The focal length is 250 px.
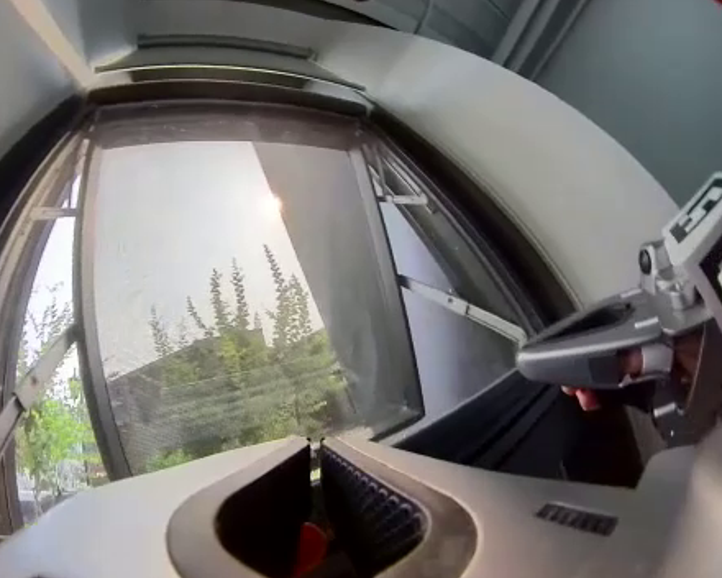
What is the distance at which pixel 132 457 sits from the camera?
0.267m

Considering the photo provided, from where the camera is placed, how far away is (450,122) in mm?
492

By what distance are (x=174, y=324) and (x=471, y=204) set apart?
60.0 cm

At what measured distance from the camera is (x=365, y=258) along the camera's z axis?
643mm

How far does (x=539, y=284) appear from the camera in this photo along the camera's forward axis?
373 mm

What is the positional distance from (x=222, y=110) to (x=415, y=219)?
510 millimetres

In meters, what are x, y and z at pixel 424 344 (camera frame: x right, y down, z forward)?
(0.171, 0.144, 0.651)

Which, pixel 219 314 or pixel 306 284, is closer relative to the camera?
pixel 219 314

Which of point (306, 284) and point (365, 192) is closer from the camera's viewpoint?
point (306, 284)

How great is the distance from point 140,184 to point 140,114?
16.4 cm

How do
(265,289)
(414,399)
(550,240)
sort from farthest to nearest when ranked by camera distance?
1. (414,399)
2. (265,289)
3. (550,240)

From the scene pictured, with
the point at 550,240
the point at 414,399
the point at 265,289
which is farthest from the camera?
the point at 414,399

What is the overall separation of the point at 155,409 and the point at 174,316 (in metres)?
0.178

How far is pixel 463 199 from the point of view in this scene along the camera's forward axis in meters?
0.472

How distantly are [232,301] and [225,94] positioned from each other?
46.4 cm

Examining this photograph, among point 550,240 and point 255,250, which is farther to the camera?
point 255,250

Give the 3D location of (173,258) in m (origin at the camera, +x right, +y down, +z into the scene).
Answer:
(-0.351, -0.066, 0.391)

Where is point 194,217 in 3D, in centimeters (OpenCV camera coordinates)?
(-33.0, -15.3, 42.8)

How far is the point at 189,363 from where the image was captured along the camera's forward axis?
1.222 ft

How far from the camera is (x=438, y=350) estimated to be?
0.627 m

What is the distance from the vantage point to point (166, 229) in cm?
39.3

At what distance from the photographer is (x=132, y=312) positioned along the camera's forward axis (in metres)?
0.329

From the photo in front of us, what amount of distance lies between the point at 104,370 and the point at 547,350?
1.903 feet
